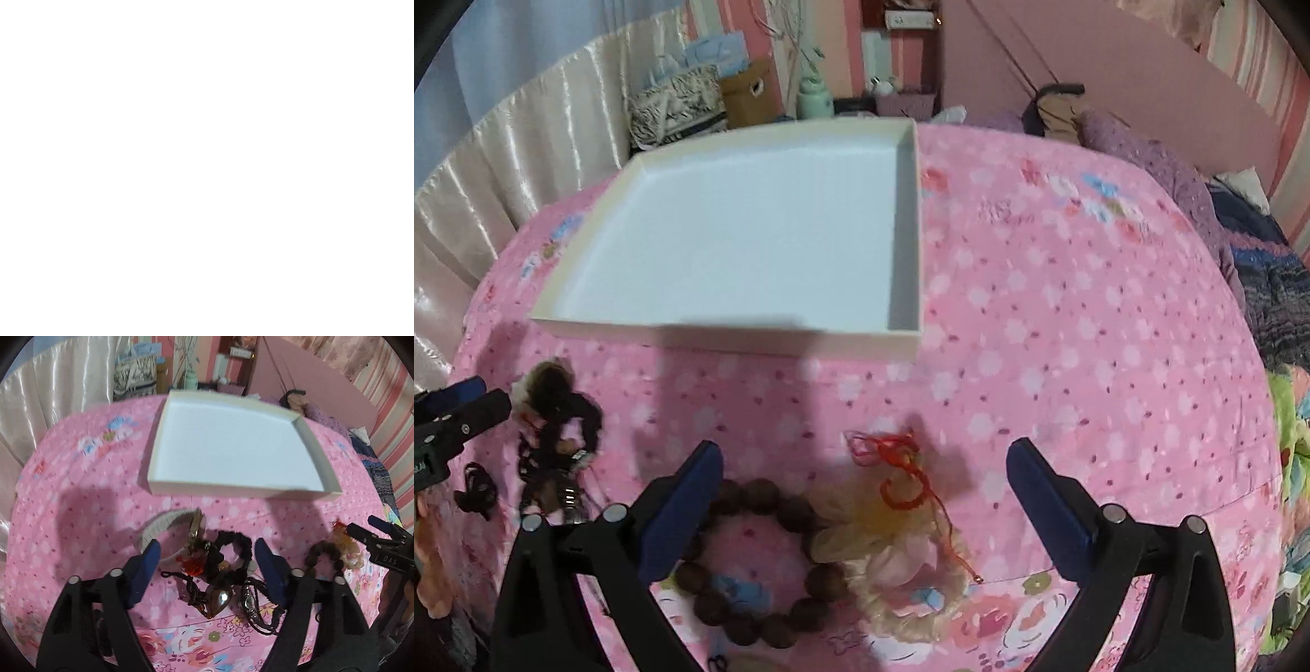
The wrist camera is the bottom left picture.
The segment joining the black scrunchie at (234, 547) and the spot at (227, 393) has a length of 110.8 cm.
From the lens, the heart pendant at (218, 599) is about 14.8 cm away.
The spot at (227, 393) has a depth from the camera of 92.7 cm.
Going straight from the spot at (310, 531) to the heart pendant at (218, 599) covers 17.4 cm.
The z-distance from the camera to the spot at (106, 412) is 26.8 cm.
Between the spot at (252, 378) and the spot at (87, 484), the greater distance from the camera belongs to the spot at (252, 378).
The spot at (242, 605) has a depth from the camera of 14.6 cm.
From where the picture was taken, the black scrunchie at (234, 547) is about 18.6 cm away.
